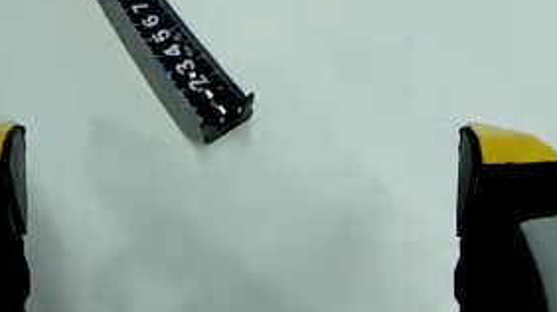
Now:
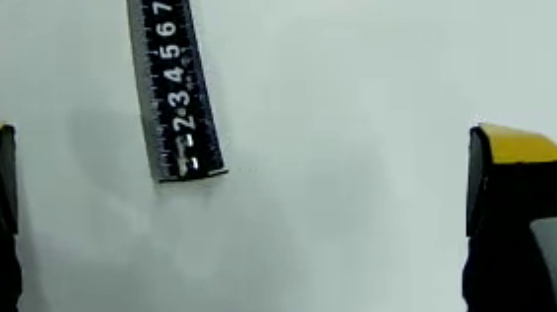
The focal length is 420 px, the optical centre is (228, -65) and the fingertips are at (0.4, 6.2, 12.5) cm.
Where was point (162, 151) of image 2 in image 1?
[192, 110]
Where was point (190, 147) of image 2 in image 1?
[212, 99]
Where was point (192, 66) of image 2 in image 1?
[185, 37]
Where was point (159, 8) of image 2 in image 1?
[138, 9]
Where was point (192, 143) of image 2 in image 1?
[212, 95]
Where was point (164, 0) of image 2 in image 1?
[140, 1]
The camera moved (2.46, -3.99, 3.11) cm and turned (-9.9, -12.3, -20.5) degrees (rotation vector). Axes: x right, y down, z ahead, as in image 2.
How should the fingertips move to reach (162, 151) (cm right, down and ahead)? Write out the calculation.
Match in image 1: (192, 110)
Lens distortion: too large to triangulate
Estimated depth ≈ 13.9 cm
Right of the camera ≈ -2.4 cm
Down from the camera ≈ 8.0 cm
From the fingertips = (right, down, depth) - fingertips = (-2.4, 8.0, 13.9) - (0.4, 6.2, 12.5) = (-2.8, 1.8, 1.4) cm
Is that point where the fingertips would close? maybe
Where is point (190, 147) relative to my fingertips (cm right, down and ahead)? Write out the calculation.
Match in image 1: (212, 99)
Lens distortion: too large to triangulate
Estimated depth ≈ 13.9 cm
Right of the camera ≈ -1.4 cm
Down from the camera ≈ 7.8 cm
From the fingertips = (right, down, depth) - fingertips = (-1.4, 7.8, 13.9) - (0.4, 6.2, 12.5) = (-1.8, 1.6, 1.4) cm
Is that point where the fingertips would close? maybe
